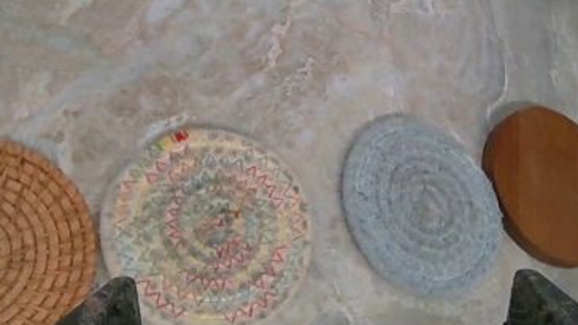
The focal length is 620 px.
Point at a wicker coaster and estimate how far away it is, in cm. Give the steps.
Position in the image: (207, 224)
Edges: (144, 149), (271, 314)
Size in pixels = sqrt((271 - 144)^2 + (314 - 149)^2) = 208 px
Physical size ≈ 10.2 cm
Depth = focal length * physical size / size in pixels = 620 * 10.2 / 208 = 30.4 cm
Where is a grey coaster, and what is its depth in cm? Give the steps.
Position in the image: (421, 210)
Edges: (354, 143), (483, 272)
Size in pixels = sqrt((483 - 354)^2 + (272 - 143)^2) = 182 px
Physical size ≈ 10.6 cm
Depth = focal length * physical size / size in pixels = 620 * 10.6 / 182 = 36.1 cm
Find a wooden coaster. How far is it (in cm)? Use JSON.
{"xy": [551, 176], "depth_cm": 41.1}
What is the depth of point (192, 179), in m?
0.32
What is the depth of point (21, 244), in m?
0.27
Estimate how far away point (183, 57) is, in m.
0.35
